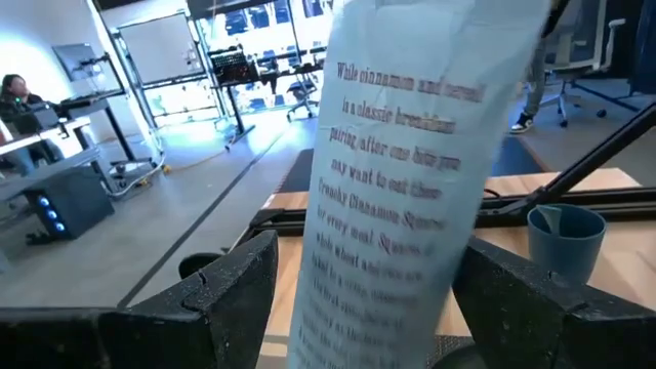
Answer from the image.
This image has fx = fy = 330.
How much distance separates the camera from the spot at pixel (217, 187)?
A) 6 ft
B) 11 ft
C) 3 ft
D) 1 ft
B) 11 ft

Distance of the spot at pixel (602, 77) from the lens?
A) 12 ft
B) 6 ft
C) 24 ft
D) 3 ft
A) 12 ft

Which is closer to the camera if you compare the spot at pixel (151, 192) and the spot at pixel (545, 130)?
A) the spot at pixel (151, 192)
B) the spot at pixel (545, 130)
B) the spot at pixel (545, 130)

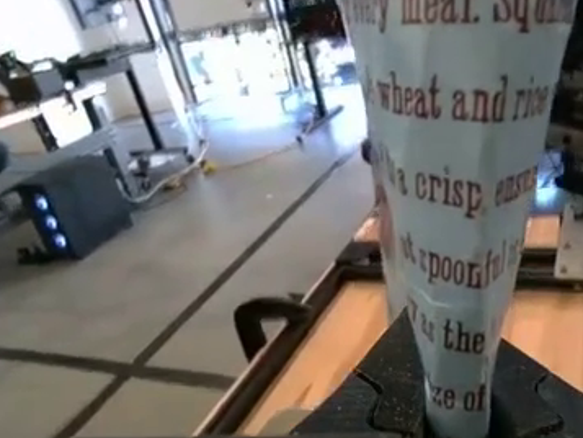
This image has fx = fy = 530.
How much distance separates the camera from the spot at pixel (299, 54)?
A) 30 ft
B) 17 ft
B) 17 ft

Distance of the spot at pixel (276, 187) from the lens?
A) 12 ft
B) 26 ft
A) 12 ft

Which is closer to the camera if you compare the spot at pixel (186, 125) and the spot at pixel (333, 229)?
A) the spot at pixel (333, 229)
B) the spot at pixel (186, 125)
A) the spot at pixel (333, 229)

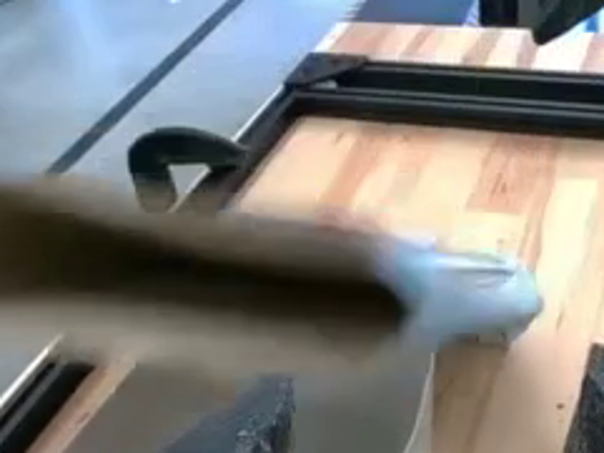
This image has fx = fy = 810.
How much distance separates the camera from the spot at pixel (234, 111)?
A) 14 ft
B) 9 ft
B) 9 ft

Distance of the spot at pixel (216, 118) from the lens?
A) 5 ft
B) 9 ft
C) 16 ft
B) 9 ft

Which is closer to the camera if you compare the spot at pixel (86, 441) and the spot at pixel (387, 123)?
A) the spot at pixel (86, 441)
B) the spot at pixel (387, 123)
A) the spot at pixel (86, 441)

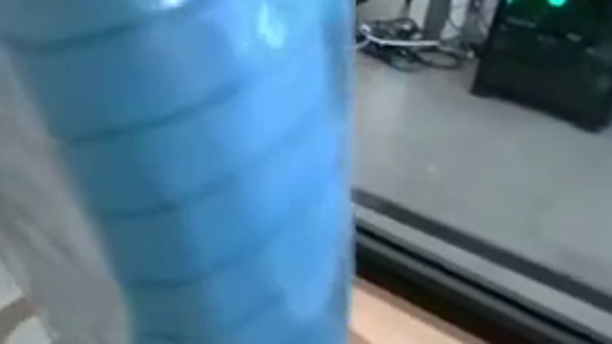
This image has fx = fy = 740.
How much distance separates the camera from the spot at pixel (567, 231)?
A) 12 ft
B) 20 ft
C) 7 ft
C) 7 ft

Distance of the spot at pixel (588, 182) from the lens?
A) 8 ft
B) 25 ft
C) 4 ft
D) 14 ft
A) 8 ft

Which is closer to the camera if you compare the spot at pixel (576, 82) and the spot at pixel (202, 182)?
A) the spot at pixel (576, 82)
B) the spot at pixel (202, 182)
B) the spot at pixel (202, 182)

